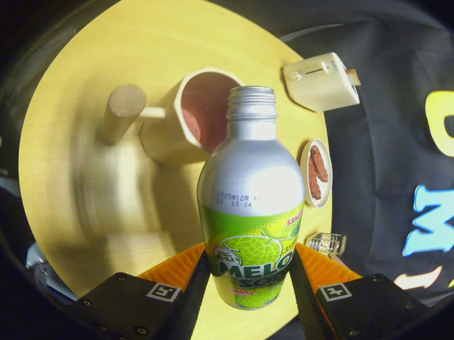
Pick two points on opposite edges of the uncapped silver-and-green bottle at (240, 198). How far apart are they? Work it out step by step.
Real size ≈ 5.6 cm
Edge pixels: (197, 198), (304, 198)
Size in the image = 304 − 197 = 107 px
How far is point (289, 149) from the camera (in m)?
0.43
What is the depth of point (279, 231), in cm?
8.9
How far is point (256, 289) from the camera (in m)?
0.10
